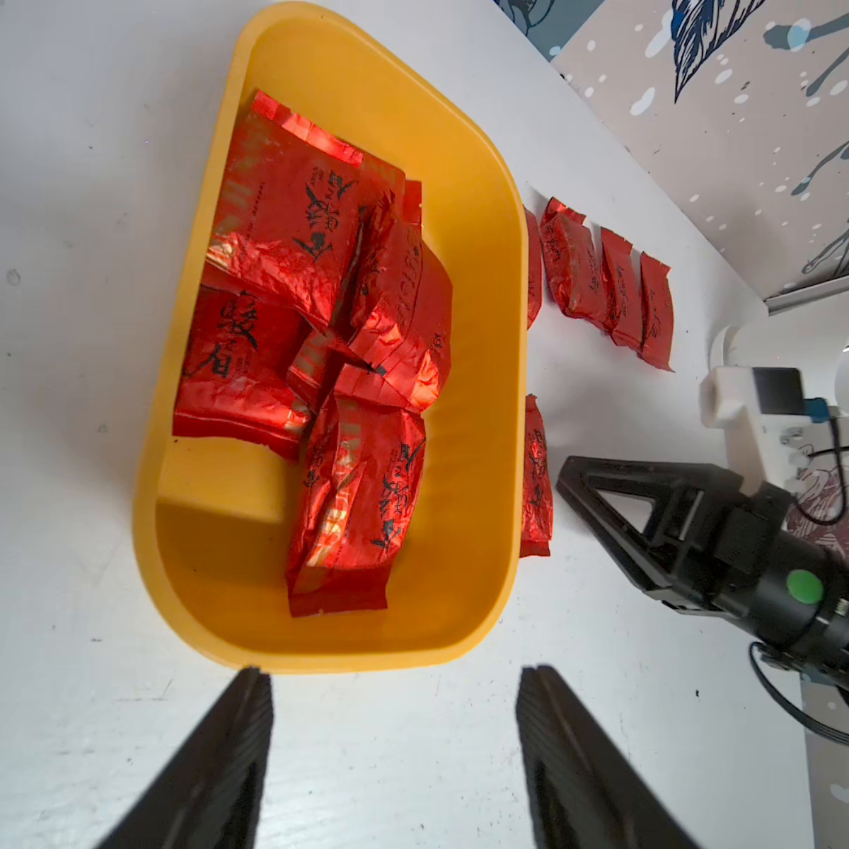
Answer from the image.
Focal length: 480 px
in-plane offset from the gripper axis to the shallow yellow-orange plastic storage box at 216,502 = 8 centimeters to the left and 4 centimeters down
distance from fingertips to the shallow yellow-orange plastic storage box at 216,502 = 14 centimeters
